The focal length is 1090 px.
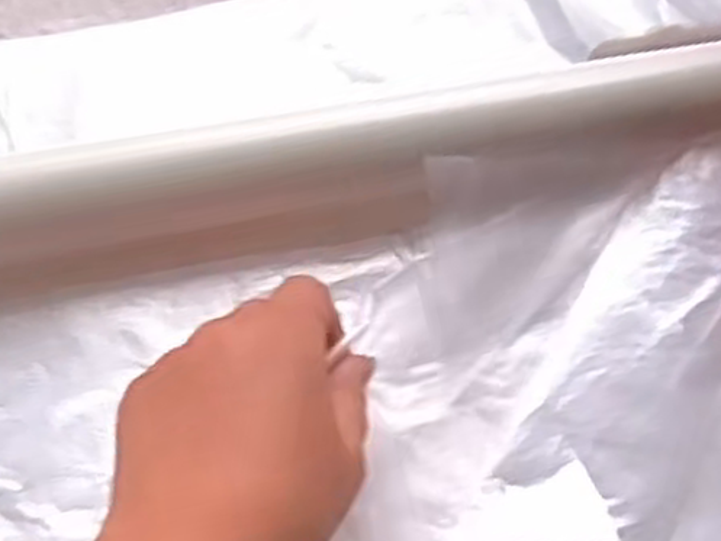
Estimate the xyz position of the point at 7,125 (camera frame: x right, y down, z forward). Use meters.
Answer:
(-0.144, -0.059, 0.442)

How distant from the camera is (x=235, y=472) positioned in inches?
12.10

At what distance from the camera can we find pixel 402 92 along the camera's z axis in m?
0.458

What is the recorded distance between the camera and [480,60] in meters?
0.462

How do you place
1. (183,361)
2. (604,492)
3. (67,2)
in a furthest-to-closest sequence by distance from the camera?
1. (67,2)
2. (604,492)
3. (183,361)

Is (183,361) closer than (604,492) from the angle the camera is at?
Yes

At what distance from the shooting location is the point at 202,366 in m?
0.326

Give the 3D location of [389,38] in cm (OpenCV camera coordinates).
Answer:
(1.3, -10.0, 46.5)

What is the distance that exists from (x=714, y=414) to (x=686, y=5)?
0.593 ft

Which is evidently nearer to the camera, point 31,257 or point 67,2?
point 31,257

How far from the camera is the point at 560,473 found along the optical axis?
381mm

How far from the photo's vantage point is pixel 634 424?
388mm

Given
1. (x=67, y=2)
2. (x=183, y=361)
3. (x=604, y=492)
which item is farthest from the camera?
(x=67, y=2)

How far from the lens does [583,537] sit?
0.366m

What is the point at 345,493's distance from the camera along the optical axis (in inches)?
12.85

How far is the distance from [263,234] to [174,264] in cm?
3.6

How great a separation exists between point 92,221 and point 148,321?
47 mm

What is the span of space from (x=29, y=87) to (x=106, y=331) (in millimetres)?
115

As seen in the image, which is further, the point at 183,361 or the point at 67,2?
the point at 67,2

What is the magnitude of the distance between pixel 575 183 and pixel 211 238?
14.4 cm

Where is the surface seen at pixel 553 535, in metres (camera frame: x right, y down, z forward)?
(0.064, 0.087, 0.369)

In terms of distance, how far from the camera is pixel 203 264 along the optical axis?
0.418 m

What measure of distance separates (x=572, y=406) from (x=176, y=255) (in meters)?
0.157
